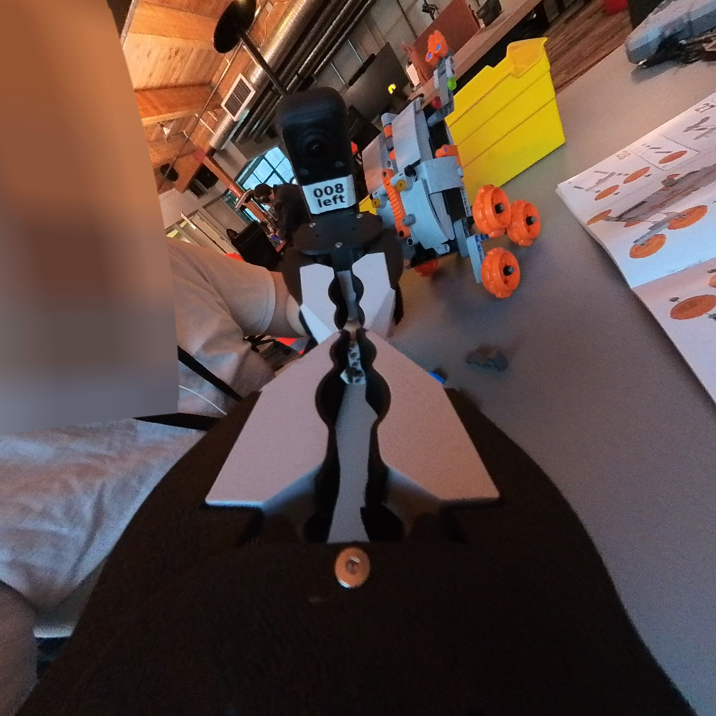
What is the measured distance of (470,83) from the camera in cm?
47.0

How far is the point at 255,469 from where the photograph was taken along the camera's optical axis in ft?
0.232

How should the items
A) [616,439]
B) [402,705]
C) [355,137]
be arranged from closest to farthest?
[402,705], [616,439], [355,137]

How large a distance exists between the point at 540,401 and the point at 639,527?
0.230ft

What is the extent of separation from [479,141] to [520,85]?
5.7 centimetres

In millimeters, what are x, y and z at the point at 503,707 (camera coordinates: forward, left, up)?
(37, -18, -43)

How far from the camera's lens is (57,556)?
23.7cm

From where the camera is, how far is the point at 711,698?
8.3cm

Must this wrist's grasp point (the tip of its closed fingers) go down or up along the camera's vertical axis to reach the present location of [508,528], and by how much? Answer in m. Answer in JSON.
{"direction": "down", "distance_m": 0.047}

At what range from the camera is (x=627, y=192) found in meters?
0.228

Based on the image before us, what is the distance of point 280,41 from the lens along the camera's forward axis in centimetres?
473.2

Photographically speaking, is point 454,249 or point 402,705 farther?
point 454,249

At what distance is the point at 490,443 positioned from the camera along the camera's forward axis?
0.077 meters

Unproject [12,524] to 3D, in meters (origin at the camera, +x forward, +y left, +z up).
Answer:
(0.221, 0.254, -0.123)

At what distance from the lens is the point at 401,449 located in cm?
7.6

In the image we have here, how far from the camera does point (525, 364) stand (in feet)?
0.637

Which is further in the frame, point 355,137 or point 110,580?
point 355,137

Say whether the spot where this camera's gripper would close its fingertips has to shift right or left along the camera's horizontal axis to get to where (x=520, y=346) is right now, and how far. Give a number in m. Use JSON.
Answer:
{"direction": "right", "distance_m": 0.113}

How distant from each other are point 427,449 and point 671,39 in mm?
514

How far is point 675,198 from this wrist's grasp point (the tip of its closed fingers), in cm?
21.3

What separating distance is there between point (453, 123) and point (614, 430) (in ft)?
1.205

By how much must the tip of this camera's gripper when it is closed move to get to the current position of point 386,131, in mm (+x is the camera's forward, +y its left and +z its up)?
(96, -25, 175)

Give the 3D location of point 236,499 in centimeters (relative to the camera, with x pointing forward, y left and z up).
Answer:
(6.5, 2.6, -3.0)

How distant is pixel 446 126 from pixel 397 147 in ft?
0.142

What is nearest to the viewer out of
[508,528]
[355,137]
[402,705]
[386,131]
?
[402,705]

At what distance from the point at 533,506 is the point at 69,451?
1.141 feet
